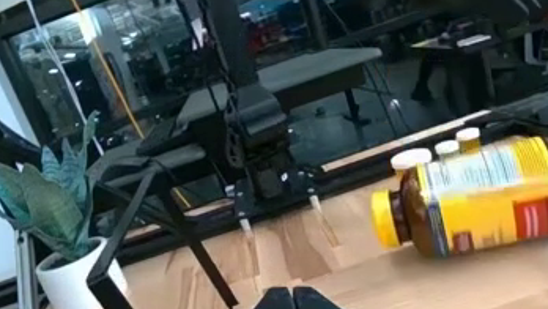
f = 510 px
**In a copy of this image mirrored left-to-right, is the yellow cap @ column 385, row 226 to the left or right of the small orange bottle @ column 488, row 197?**
right

**If this image were rotated a full 360 degrees, on which side of the yellow cap @ column 385, row 226 would the small orange bottle @ column 488, row 197 be, left or right?**
right

